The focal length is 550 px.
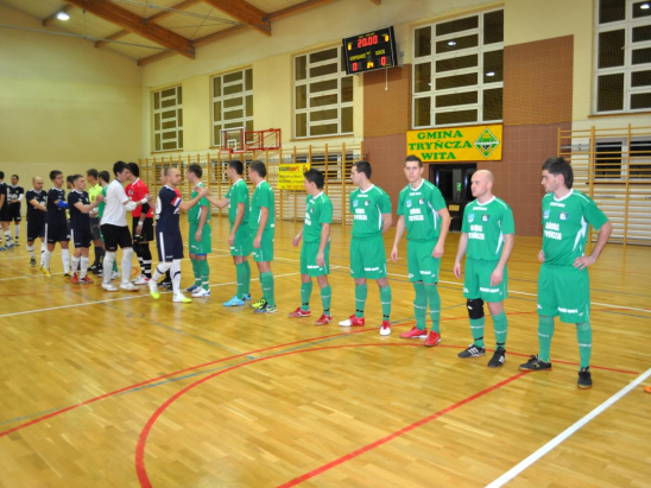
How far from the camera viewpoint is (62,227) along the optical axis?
31.9 ft

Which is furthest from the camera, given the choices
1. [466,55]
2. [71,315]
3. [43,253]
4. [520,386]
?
[466,55]

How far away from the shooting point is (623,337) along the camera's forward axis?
5820mm

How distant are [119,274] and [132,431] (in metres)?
6.86

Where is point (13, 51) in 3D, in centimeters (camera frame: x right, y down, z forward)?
(-1474, -910, 2635)

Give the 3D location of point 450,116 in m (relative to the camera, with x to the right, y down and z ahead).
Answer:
(4.10, -4.16, 18.02)

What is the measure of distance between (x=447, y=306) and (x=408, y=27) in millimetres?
13616

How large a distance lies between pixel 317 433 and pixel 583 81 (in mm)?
14273

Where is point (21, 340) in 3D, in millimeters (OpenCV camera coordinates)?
(-3273, 1039, 6011)

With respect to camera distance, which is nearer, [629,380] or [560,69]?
[629,380]

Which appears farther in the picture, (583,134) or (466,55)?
(466,55)

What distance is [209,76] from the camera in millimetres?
26274

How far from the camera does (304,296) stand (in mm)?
6825

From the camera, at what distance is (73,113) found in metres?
28.2

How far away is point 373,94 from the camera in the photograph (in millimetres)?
19555

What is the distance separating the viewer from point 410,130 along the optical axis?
61.3 ft

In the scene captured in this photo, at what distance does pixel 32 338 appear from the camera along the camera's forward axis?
6.06 meters

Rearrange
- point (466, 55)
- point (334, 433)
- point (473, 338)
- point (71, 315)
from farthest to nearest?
1. point (466, 55)
2. point (71, 315)
3. point (473, 338)
4. point (334, 433)

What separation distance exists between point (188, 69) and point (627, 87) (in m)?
20.2

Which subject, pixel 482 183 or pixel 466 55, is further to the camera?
pixel 466 55

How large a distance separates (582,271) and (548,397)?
102 cm

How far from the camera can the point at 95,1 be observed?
22913 mm

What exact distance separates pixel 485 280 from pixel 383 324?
1.59 m
